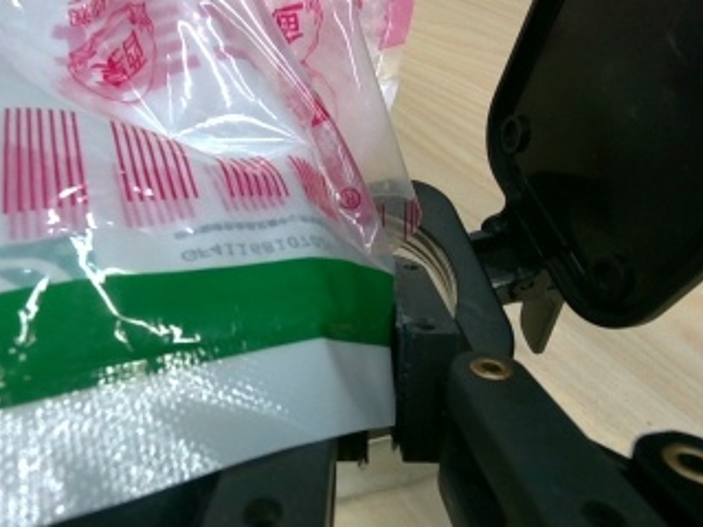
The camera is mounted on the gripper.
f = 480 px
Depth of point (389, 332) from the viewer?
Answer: 0.083 m
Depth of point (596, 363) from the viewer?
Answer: 0.199 m
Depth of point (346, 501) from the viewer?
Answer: 0.171 m
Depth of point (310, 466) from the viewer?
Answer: 0.058 m
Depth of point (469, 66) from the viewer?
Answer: 0.329 m
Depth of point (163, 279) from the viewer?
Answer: 0.061 m
